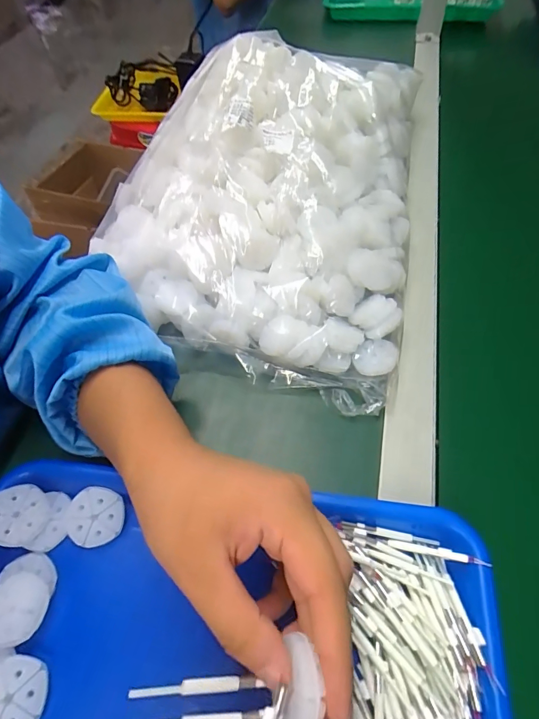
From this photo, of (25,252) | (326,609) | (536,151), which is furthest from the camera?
(536,151)

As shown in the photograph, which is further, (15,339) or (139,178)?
(139,178)

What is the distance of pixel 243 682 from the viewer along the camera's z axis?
0.187 meters

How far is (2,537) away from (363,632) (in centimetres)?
23.7

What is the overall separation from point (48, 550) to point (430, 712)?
25.2 cm

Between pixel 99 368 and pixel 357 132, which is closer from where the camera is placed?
pixel 99 368

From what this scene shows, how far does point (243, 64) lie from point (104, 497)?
0.447 metres

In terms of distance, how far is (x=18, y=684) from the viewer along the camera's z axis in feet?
0.797

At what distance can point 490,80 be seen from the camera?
696 mm

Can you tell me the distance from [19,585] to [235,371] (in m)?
0.207

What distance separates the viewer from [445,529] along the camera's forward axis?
0.263 meters

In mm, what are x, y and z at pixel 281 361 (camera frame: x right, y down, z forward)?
(10, 1, 345)

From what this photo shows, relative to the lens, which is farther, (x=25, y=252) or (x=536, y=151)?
(x=536, y=151)

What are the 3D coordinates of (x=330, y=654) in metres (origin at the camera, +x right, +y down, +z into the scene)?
(0.026, 0.123, 0.176)

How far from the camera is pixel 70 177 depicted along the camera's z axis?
963 millimetres

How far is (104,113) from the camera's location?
2.959 feet

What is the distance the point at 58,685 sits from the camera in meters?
0.263

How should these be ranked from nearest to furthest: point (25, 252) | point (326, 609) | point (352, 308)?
1. point (326, 609)
2. point (25, 252)
3. point (352, 308)

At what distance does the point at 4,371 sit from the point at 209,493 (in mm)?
199

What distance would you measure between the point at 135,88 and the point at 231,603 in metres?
1.092

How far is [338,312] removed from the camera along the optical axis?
371mm

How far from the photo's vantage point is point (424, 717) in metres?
0.221

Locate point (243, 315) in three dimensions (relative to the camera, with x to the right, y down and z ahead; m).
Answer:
(-0.023, -0.039, 0.349)
